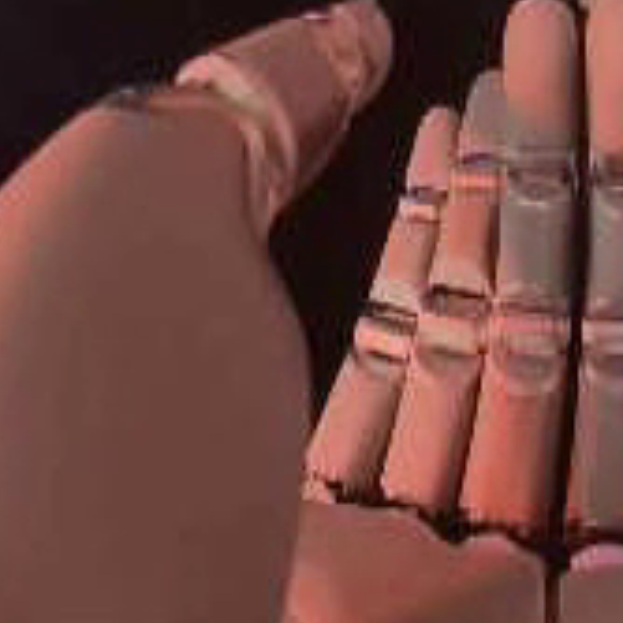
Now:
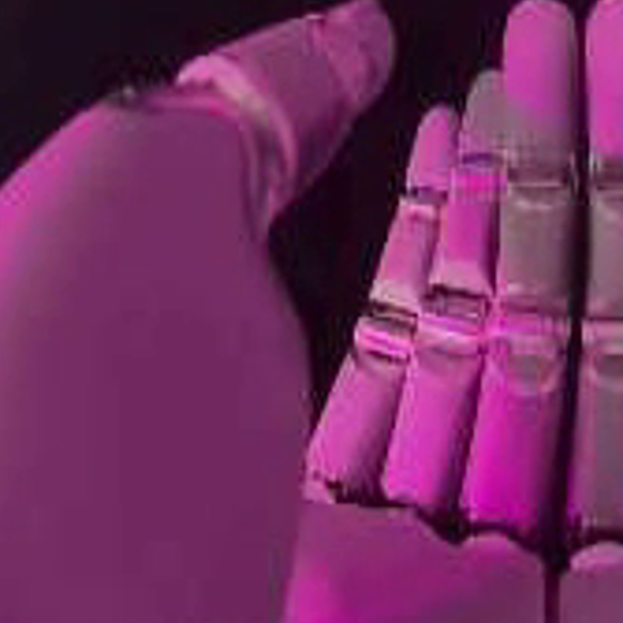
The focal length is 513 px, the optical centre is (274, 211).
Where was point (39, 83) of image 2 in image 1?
[47, 62]
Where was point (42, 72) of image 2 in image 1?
[51, 51]
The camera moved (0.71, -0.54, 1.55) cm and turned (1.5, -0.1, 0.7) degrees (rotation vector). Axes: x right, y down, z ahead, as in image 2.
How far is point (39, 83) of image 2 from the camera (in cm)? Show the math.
Match in image 1: (47, 62)
Lens distortion: too large to triangulate
Estimated depth ≈ 76.2 cm
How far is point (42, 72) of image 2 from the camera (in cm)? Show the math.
Match in image 1: (51, 51)
Lens distortion: too large to triangulate
Estimated depth ≈ 76.6 cm
